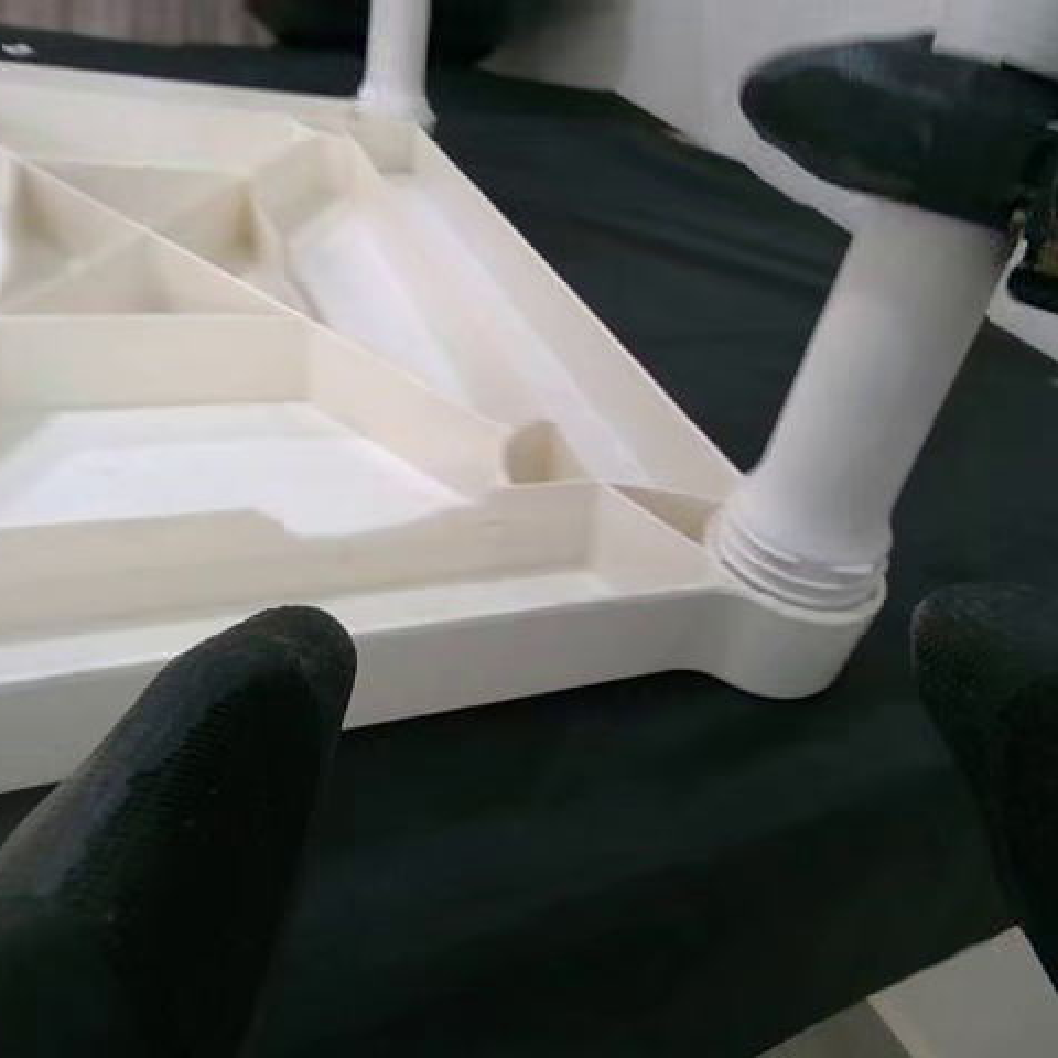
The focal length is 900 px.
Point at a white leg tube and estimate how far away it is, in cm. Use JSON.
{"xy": [397, 42], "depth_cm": 56.0}
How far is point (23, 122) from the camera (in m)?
0.472
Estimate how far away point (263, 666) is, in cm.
8.2
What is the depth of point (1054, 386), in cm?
52.9
